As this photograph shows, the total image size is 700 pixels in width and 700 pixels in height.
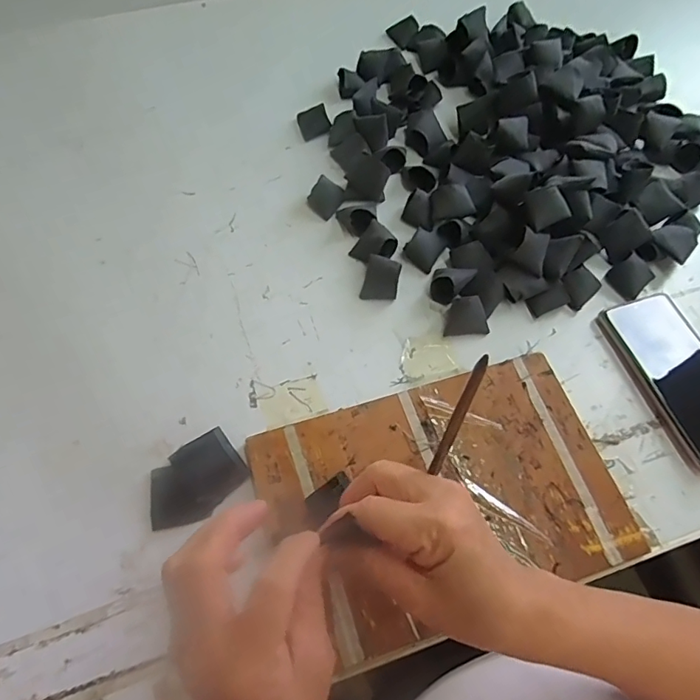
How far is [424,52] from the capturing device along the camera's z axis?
65.1 centimetres

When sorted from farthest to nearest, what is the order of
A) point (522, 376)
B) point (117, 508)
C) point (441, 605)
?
1. point (522, 376)
2. point (117, 508)
3. point (441, 605)

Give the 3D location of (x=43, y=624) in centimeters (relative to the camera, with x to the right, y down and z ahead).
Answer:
(-22.1, 19.8, 35.4)

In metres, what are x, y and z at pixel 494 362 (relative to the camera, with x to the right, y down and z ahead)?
(0.132, 0.011, 0.450)

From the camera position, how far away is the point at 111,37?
75.1cm

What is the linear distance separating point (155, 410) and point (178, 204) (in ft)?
0.802

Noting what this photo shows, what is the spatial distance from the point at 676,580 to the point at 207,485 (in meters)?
0.907

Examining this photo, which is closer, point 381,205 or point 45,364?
point 45,364

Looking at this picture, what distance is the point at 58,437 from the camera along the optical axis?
1.375ft

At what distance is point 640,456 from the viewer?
0.413m

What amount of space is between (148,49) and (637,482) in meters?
0.855

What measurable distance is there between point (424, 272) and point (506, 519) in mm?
245

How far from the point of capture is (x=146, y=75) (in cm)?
71.8

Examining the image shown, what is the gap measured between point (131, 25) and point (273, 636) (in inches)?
35.02

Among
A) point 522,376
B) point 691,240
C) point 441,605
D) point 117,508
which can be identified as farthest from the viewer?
point 691,240

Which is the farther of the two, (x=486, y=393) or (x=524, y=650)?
(x=486, y=393)

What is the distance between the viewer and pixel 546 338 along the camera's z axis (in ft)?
1.529

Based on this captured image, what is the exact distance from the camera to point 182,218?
1.746 feet

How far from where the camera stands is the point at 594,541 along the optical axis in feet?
1.217

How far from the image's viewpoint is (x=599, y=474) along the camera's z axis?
396 mm

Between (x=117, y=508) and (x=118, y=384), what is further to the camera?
(x=118, y=384)

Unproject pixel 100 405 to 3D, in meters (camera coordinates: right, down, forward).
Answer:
(-0.220, 0.048, 0.432)

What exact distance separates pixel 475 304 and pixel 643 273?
0.180 m
